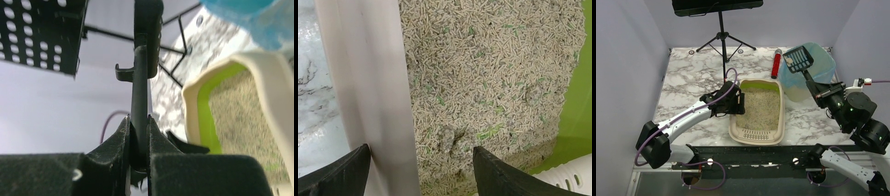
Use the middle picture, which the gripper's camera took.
### Along the approach vector, what's the offset from the TCP to the granules near <492, 67> in cm? Round it. Reply in plain English.
The approach depth from the fingertips to the granules near <492, 67> is about 12 centimetres.

### I'm aiming for the granules near <492, 67>: left or right from here? Reply in plain English.
Relative to my fingers, the granules near <492, 67> is on my right.

